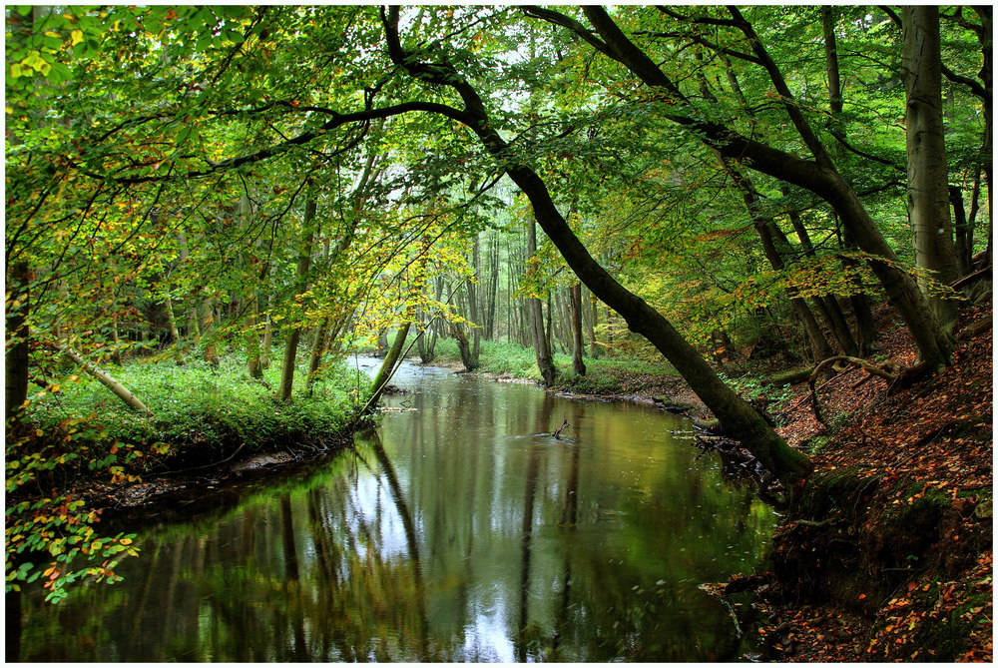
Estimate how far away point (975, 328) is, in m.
5.859
